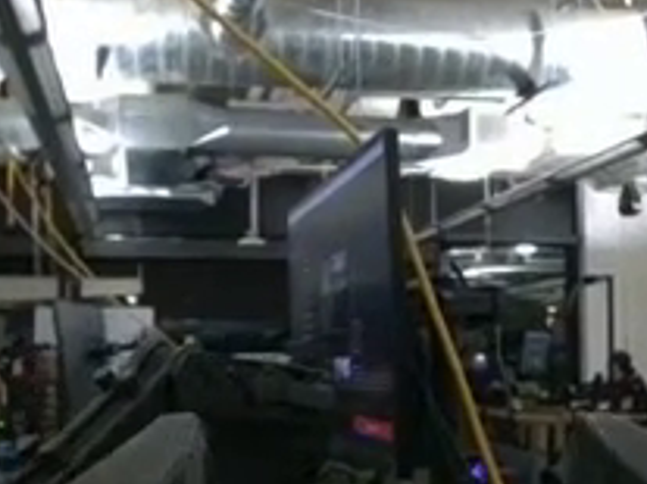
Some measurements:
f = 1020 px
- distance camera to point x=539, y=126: 544.6 cm
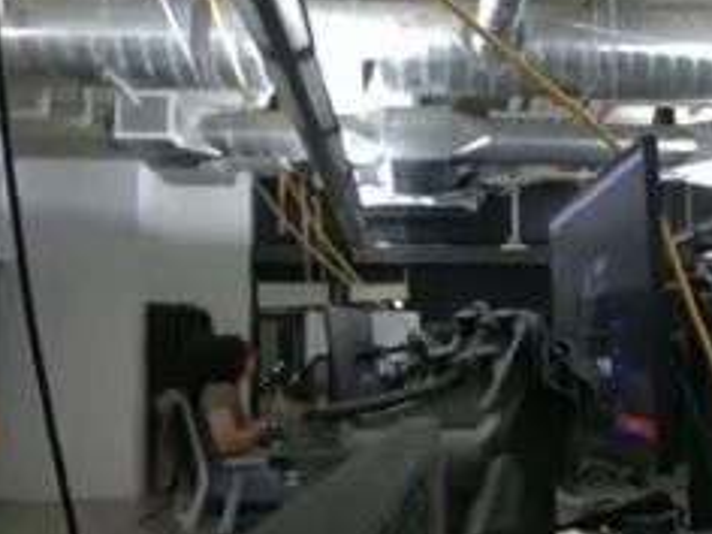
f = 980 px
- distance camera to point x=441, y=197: 563.8 cm
